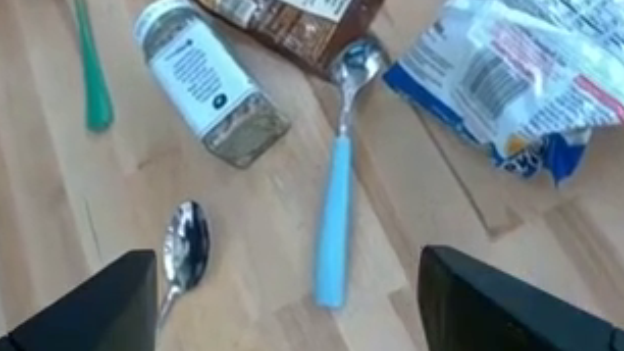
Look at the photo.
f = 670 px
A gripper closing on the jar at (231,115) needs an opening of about 0.04 m.
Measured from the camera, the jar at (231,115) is 0.36 m away.
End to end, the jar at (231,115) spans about 0.11 m.
